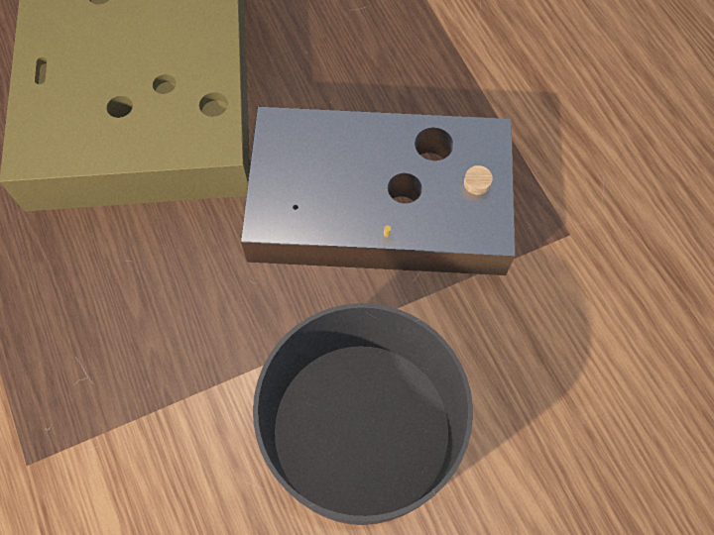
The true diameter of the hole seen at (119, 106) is 19 mm.
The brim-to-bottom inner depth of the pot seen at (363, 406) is 71 mm.
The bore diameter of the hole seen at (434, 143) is 29 mm.
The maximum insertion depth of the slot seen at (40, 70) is 8 mm.
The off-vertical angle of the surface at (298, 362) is 4 deg.
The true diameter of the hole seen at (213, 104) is 22 mm.
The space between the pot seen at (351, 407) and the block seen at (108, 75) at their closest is 136 mm.
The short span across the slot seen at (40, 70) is 8 mm.
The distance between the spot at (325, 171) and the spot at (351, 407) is 172 mm.
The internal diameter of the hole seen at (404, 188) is 25 mm.
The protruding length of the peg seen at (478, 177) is 8 mm.
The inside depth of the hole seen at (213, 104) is 10 mm.
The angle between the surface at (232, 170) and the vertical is 1 deg.
